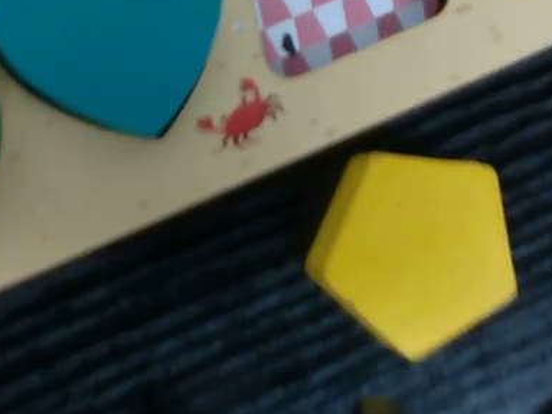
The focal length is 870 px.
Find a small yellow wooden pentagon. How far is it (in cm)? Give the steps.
Location: (411, 251)
Edges: (346, 171), (495, 309)
Span in the image = √((495 − 346)² + (309 − 171)²) = 203 px
True span ≈ 3.3 cm
Distance = focal length × true span ÷ span in the image = 870 × 3.3 ÷ 203 = 14.1 cm
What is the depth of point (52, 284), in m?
0.15
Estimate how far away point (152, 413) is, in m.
0.15
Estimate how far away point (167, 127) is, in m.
0.14
